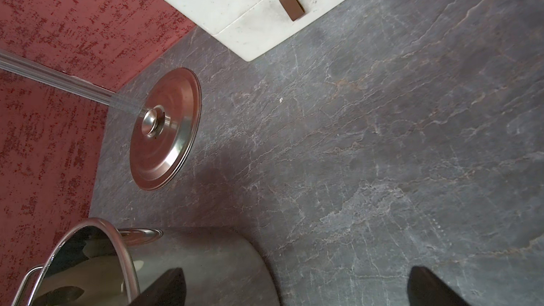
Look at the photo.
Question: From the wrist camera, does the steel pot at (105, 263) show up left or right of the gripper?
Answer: Left, that's it.

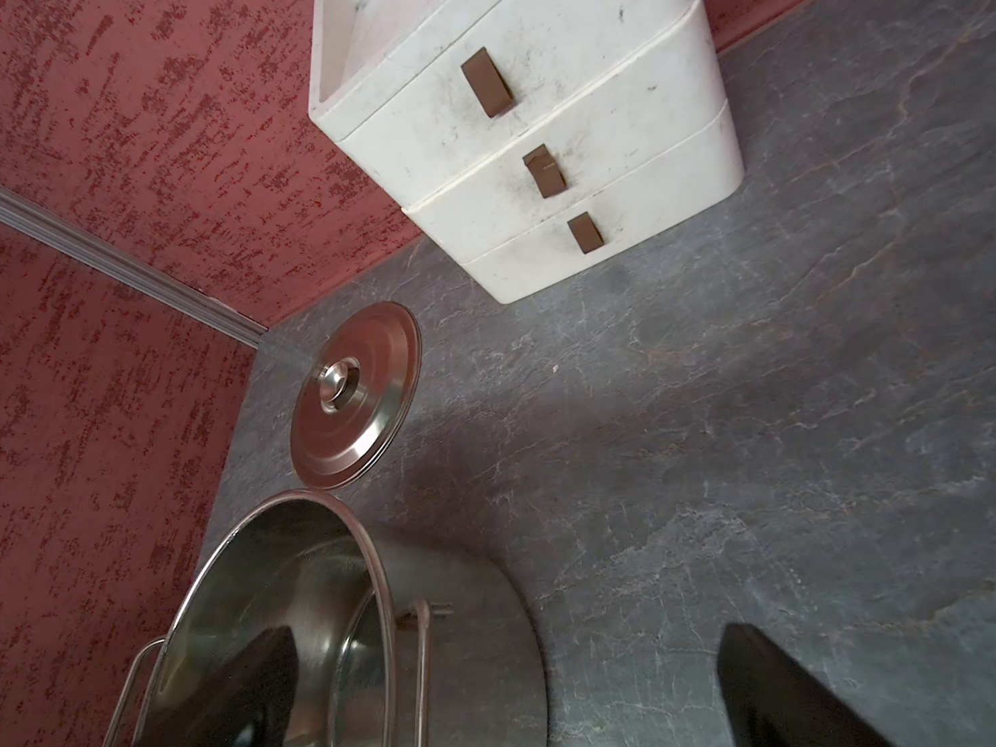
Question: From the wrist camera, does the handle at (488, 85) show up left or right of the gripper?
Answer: Left, that's it.

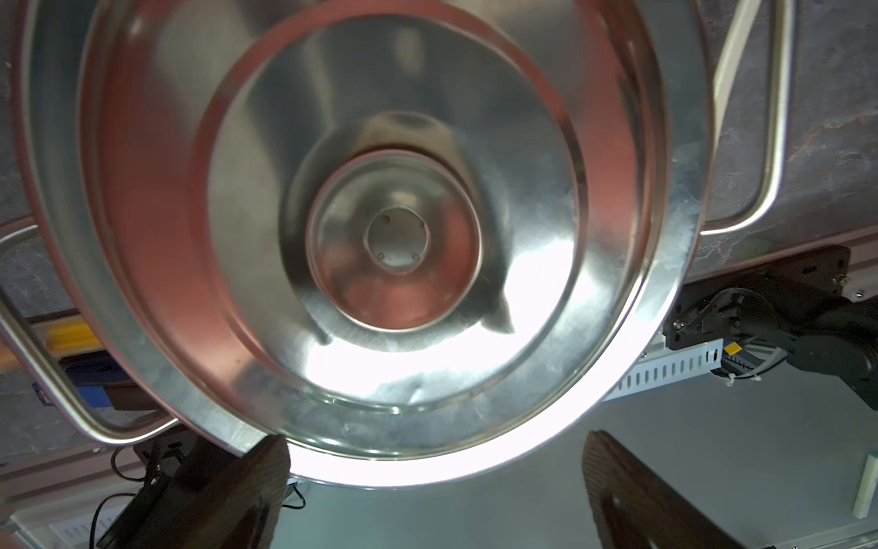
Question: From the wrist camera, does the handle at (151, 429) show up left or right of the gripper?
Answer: Left, that's it.

